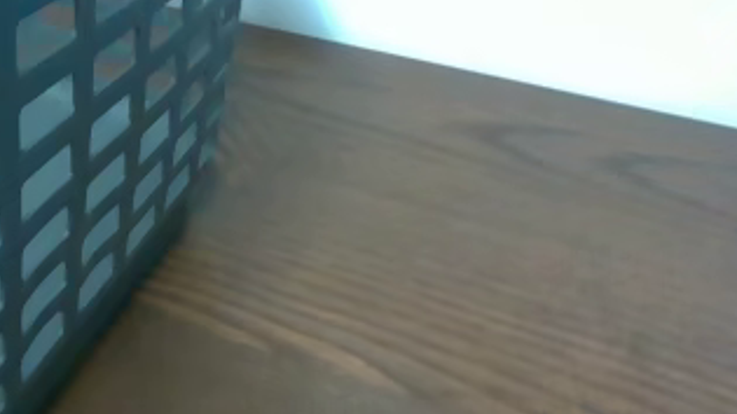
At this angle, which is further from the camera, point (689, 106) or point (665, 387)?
point (689, 106)

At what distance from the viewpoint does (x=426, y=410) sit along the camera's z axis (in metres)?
0.324

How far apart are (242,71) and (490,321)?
292 mm

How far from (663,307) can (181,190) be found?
250 millimetres

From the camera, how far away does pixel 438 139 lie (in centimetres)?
52.6

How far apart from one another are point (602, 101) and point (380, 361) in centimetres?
35.3

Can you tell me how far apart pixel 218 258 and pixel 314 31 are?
0.314 metres

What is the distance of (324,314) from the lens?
0.361 meters

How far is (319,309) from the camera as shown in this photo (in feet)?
1.192

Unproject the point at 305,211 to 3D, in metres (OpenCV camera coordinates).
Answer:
(-0.037, 0.003, 0.429)

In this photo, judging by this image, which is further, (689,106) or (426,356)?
(689,106)

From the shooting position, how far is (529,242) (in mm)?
441

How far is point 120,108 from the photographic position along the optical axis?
26.0 centimetres

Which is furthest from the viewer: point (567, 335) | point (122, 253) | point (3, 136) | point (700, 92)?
point (700, 92)

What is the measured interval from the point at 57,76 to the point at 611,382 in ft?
0.908

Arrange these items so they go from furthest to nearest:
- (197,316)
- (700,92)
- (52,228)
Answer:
(700,92) → (197,316) → (52,228)

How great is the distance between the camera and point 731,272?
447 mm

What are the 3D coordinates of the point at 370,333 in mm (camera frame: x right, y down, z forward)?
(0, 59, 356)

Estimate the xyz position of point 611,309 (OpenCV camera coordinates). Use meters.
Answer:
(0.120, 0.052, 0.403)

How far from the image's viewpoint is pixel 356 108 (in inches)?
21.45

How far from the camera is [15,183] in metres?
0.186

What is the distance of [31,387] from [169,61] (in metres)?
0.128

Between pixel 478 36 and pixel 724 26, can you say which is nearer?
pixel 724 26
